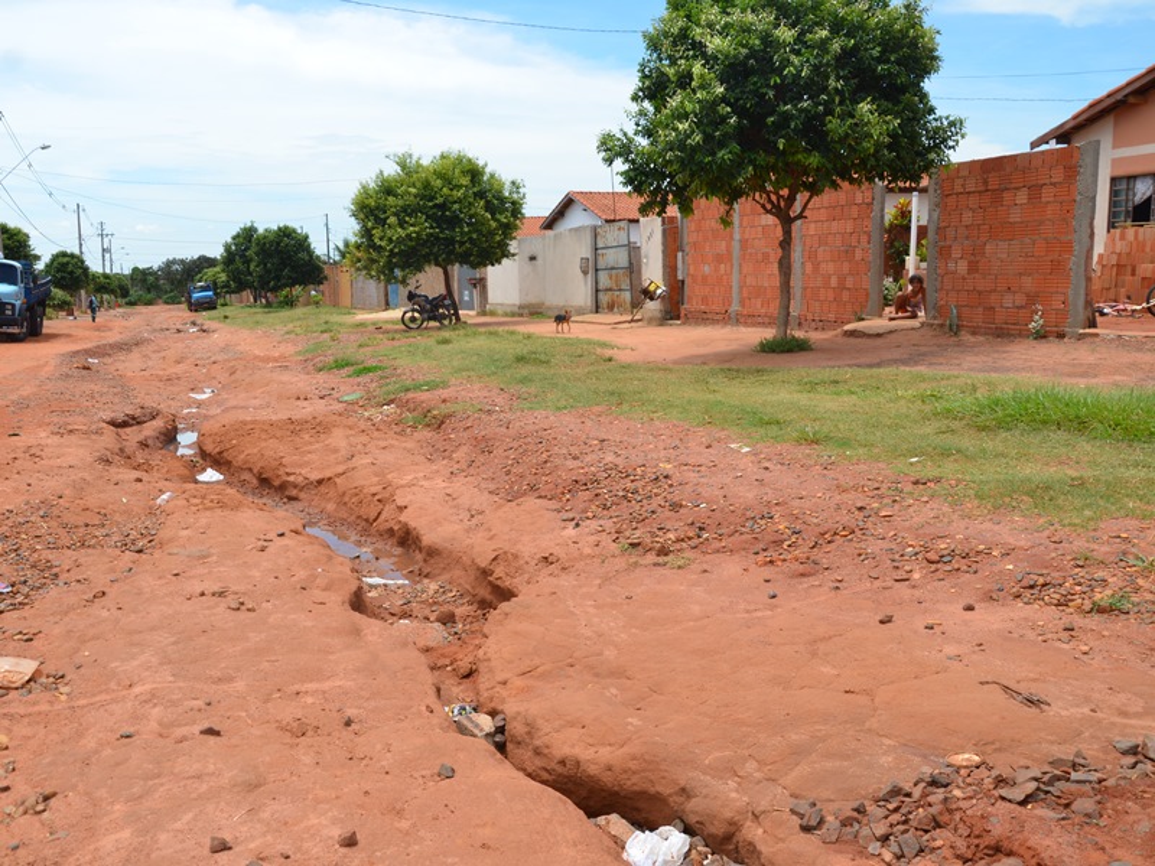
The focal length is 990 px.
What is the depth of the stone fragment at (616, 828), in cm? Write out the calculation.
Endpoints: (592, 818), (624, 846)
Actual span ≈ 17.1 cm
Span in pixels = √((624 - 592)² + (846 - 818)²) = 43 px
Distance from the camera = focal length × actual span / span in pixels = 990 × 17.1 / 43 = 393.7 cm
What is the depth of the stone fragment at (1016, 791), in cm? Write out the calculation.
Endpoints: (999, 797), (1038, 785)
Actual span ≈ 13.3 cm
Span in pixels = √((1038 - 999)² + (797 - 785)²) = 41 px
Distance from the camera = focal length × actual span / span in pixels = 990 × 13.3 / 41 = 321.1 cm
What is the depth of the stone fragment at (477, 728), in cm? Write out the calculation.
Endpoints: (454, 718), (494, 732)
Actual span ≈ 20.3 cm
Span in pixels = √((494 - 454)² + (732 - 718)²) = 42 px
Distance from the camera = focal length × actual span / span in pixels = 990 × 20.3 / 42 = 478.5 cm
